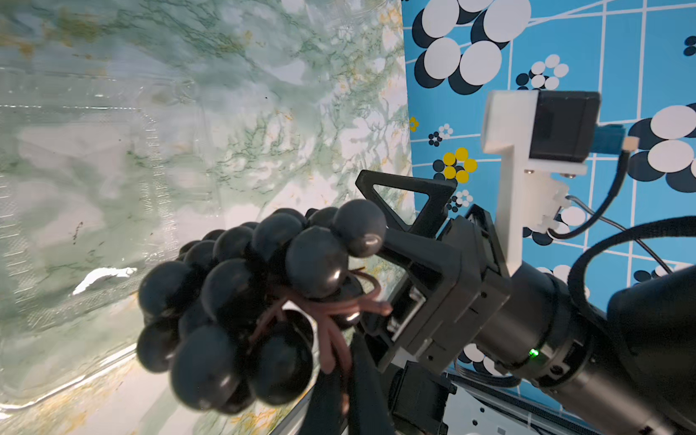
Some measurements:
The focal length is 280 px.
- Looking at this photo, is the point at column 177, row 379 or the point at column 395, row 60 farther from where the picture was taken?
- The point at column 395, row 60
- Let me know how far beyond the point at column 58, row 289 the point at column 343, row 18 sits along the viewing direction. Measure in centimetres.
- 21.3 centimeters
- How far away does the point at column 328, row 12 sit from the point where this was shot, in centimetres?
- 38.0 centimeters
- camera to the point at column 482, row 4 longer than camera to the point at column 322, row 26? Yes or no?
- Yes
